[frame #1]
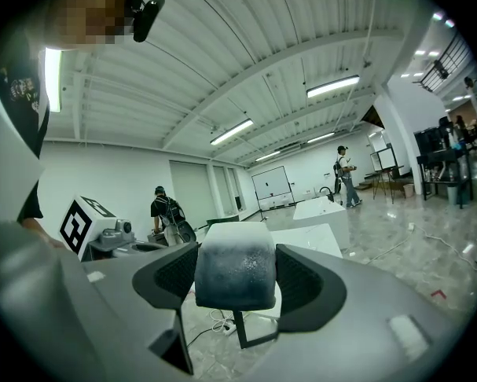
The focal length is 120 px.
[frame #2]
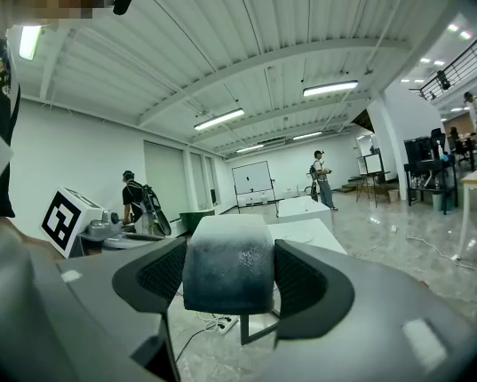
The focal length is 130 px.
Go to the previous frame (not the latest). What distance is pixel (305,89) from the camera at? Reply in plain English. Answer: It's roughly 6.1 feet from the lens.
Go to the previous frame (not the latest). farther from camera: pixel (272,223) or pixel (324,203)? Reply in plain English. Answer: Pixel (272,223) is deeper.
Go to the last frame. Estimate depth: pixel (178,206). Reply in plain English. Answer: I'd say 12.2 feet.
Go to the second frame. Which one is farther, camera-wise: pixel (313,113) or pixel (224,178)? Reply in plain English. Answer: pixel (224,178)
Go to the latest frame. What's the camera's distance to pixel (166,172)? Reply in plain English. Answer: The depth is 11.3 feet.
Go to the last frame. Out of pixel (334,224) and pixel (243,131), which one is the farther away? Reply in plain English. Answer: I'd go with pixel (243,131).
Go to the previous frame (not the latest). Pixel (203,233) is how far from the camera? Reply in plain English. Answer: Roughly 11.1 feet from the viewpoint.
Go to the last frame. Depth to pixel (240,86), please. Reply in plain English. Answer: Looks like 6.7 feet.
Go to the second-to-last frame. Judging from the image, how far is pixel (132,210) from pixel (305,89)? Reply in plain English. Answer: It's about 14.7 feet.
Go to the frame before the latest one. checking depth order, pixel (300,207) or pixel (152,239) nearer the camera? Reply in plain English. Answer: pixel (152,239)
